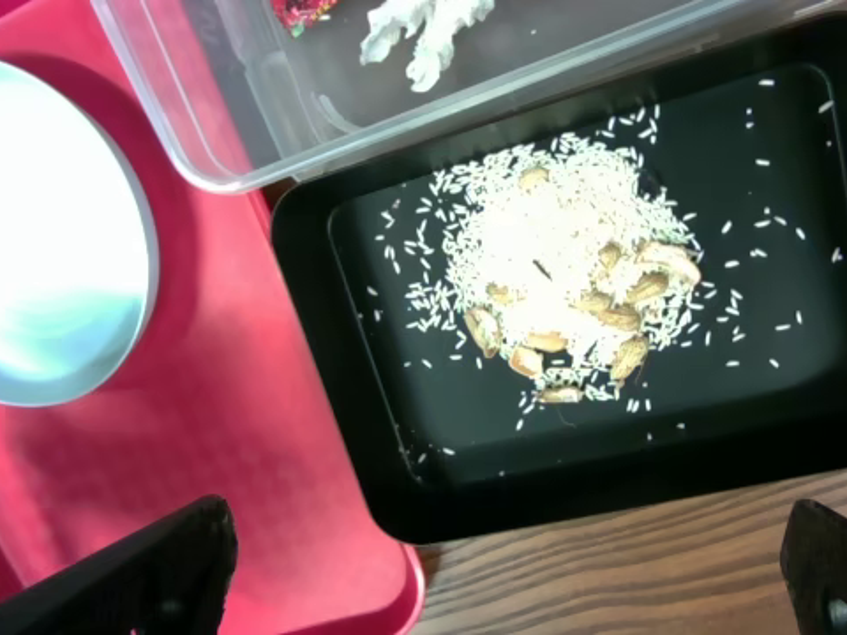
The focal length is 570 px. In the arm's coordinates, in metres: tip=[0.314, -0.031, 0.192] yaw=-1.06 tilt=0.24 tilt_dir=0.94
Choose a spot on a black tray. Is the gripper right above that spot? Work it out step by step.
Black tray: at (750, 424)
Spot straight below the gripper: (549, 305)
Offset right in the image: about 0.102 m
Offset up in the image: about -0.059 m
Image right, in the arm's axes = (cos(yaw), sin(yaw)) = (cos(-1.06), sin(-1.06)) = (0.489, -0.872)
Image up, in the arm's axes = (-sin(yaw), cos(yaw)) = (0.872, 0.489)
Move = offset right * image right + offset up * image up = 0.102 * (0.489, -0.872) + (-0.059) * (0.872, 0.489) = (-0.002, -0.118) m
New position = tip + move = (0.314, -0.031) + (-0.002, -0.118) = (0.312, -0.149) m
Length of the move = sqrt((-0.002)^2 + (-0.118)^2) = 0.118 m
Lined up (within 0.02 m)? 0.118 >= 0.02, so no
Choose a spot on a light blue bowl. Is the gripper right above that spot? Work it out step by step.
Light blue bowl: at (52, 237)
Spot straight below the gripper: (549, 305)
Offset right in the image: about -0.275 m
Offset up in the image: about 0.029 m
Image right, in the arm's axes = (cos(yaw), sin(yaw)) = (cos(-1.06), sin(-1.06)) = (0.489, -0.872)
Image up, in the arm's axes = (-sin(yaw), cos(yaw)) = (0.872, 0.489)
Move = offset right * image right + offset up * image up = -0.275 * (0.489, -0.872) + 0.029 * (0.872, 0.489) = (-0.109, 0.254) m
New position = tip + move = (0.314, -0.031) + (-0.109, 0.254) = (0.205, 0.223) m
Length of the move = sqrt((-0.109)^2 + 0.254^2) = 0.276 m
Lined up (within 0.02 m)? 0.276 >= 0.02, so no
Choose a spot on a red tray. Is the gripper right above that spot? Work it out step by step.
Red tray: at (205, 422)
Spot straight below the gripper: (549, 305)
Offset right in the image: about -0.198 m
Offset up in the image: about -0.077 m
Image right, in the arm's axes = (cos(yaw), sin(yaw)) = (cos(-1.06), sin(-1.06)) = (0.489, -0.872)
Image up, in the arm's axes = (-sin(yaw), cos(yaw)) = (0.872, 0.489)
Move = offset right * image right + offset up * image up = -0.198 * (0.489, -0.872) + (-0.077) * (0.872, 0.489) = (-0.164, 0.135) m
New position = tip + move = (0.314, -0.031) + (-0.164, 0.135) = (0.150, 0.104) m
Length of the move = sqrt((-0.164)^2 + 0.135^2) = 0.212 m
Lined up (within 0.02 m)? 0.212 >= 0.02, so no
